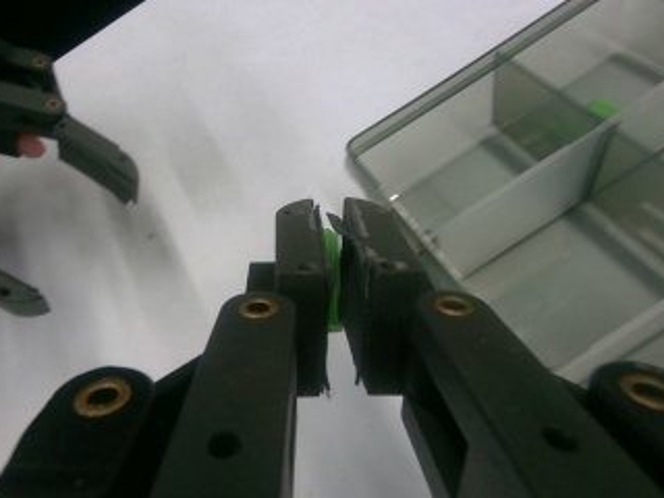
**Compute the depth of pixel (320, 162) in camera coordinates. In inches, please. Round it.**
9 inches

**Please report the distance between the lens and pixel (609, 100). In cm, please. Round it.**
19 centimetres

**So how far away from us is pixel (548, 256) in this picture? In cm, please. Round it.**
17 centimetres

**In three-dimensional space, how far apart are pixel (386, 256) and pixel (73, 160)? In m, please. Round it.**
0.16 metres

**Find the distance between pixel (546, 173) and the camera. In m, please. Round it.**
0.14 metres

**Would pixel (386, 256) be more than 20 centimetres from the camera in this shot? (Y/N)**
N

